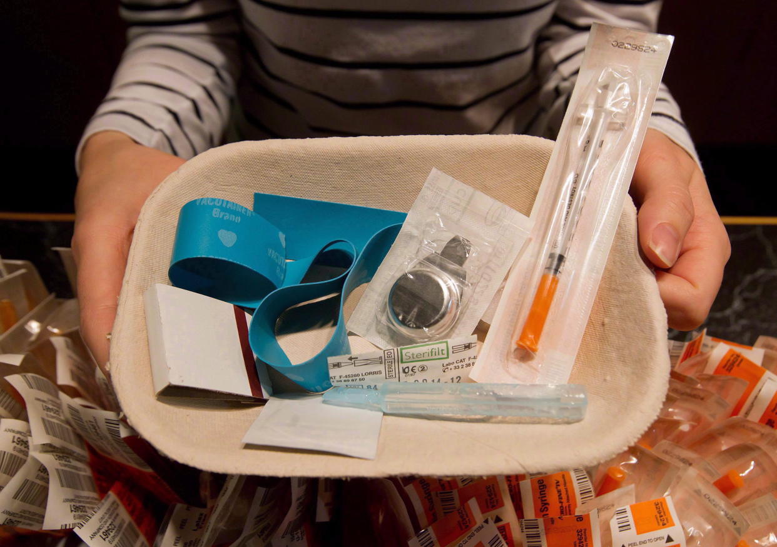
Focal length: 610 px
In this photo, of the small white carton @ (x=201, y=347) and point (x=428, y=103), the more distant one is point (x=428, y=103).
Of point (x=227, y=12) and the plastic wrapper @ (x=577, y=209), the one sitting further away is point (x=227, y=12).
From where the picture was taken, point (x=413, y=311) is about 29.4 centimeters away.
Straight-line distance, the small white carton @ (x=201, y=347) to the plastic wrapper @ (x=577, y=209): 18.0 centimeters.
